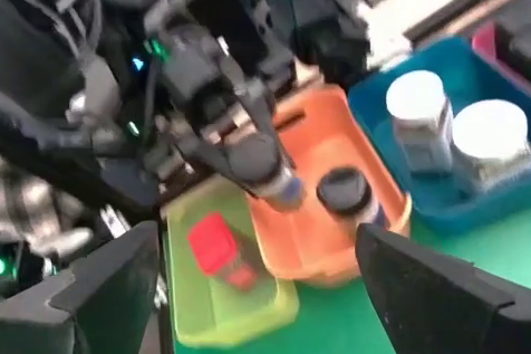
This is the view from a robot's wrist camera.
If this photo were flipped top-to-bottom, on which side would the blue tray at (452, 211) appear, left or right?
right
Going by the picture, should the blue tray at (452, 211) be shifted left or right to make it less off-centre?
left
